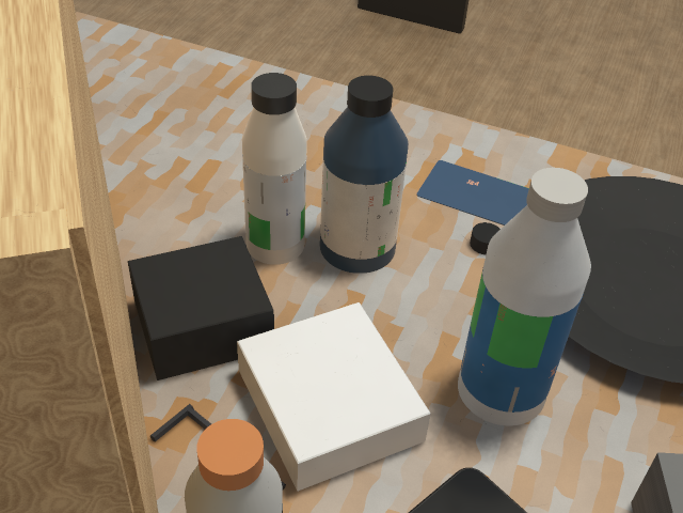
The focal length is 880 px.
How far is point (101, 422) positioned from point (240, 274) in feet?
1.146

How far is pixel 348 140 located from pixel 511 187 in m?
0.206

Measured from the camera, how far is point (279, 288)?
2.126 ft

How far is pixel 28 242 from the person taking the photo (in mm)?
203

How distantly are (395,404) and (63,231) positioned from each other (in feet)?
1.182

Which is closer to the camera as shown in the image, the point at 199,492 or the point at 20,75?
the point at 20,75

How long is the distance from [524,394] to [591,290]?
0.144 meters

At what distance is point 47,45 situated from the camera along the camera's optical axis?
264 millimetres

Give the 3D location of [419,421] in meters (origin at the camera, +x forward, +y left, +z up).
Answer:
(0.538, -0.048, -0.101)

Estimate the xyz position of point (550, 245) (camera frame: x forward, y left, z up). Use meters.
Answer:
(0.474, -0.112, 0.006)

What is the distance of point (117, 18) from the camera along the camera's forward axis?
8.073ft

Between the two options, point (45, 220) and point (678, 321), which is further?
point (678, 321)

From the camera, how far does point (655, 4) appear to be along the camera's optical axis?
2.661m

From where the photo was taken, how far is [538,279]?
18.95 inches

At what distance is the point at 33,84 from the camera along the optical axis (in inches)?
9.79

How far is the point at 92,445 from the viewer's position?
0.838 ft

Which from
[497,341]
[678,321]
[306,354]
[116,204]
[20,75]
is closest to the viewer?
[20,75]
